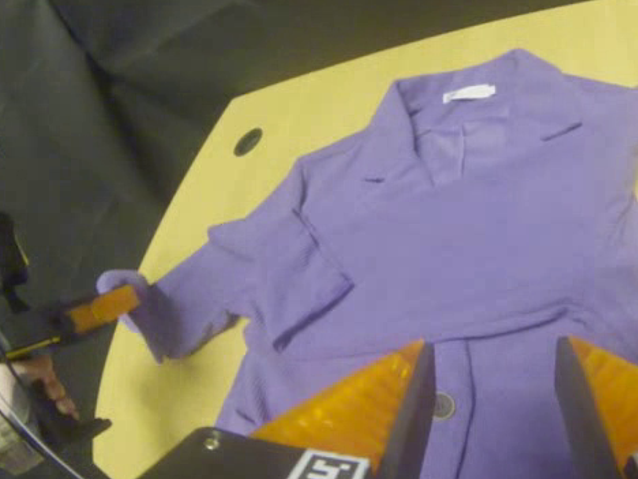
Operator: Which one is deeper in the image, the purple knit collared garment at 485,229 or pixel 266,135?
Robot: pixel 266,135
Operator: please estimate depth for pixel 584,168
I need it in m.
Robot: about 0.269 meters
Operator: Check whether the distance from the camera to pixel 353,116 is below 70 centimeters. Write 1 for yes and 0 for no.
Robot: 1
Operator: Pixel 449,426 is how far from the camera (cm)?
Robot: about 25.0 centimeters
